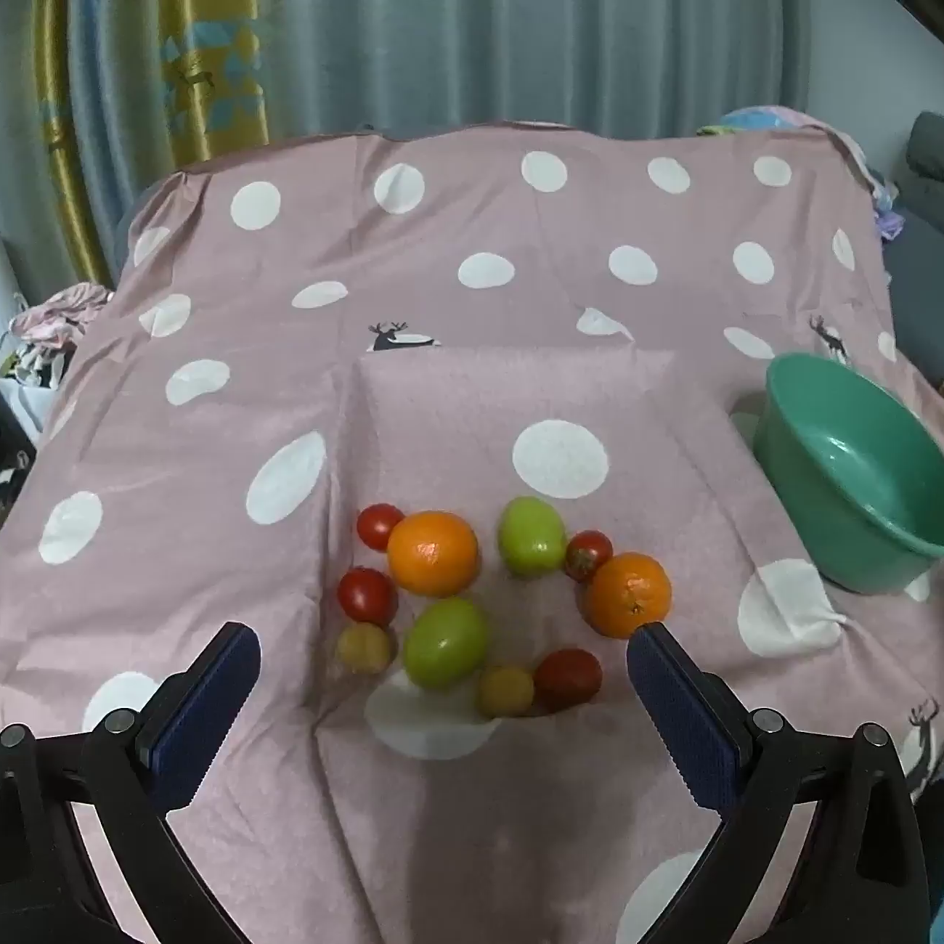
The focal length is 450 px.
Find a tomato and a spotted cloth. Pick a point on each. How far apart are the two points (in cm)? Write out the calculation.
Tomato: pixel (367, 595), depth ~ 21.3 cm
Spotted cloth: pixel (471, 319), depth ~ 42.7 cm
Offset in the image plane ~ 23.6 cm
Depth offset = 42.7 - 21.3 = 21.4 cm
Distance = sqrt(offset in the image plane**2 + depth offset**2) = sqrt(23.6**2 + 21.4**2) = 31.9 cm
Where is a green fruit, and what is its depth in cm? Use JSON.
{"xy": [447, 643], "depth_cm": 18.9}
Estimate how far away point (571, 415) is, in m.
0.32
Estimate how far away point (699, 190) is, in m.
0.47
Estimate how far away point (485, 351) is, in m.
0.34
